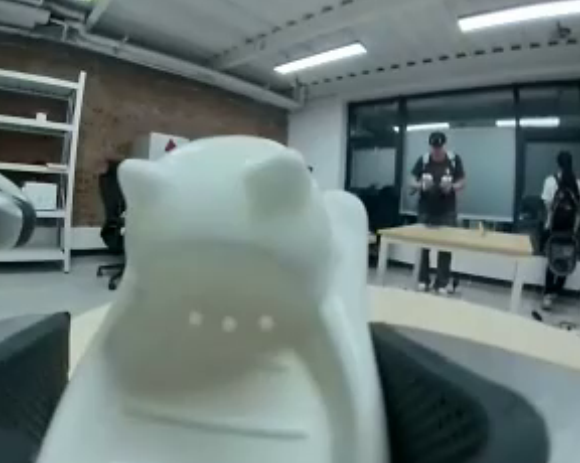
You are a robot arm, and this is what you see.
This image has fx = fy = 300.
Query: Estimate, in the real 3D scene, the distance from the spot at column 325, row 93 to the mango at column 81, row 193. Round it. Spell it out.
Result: No mango visible.
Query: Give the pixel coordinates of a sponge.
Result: Not in frame.
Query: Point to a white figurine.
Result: column 224, row 401
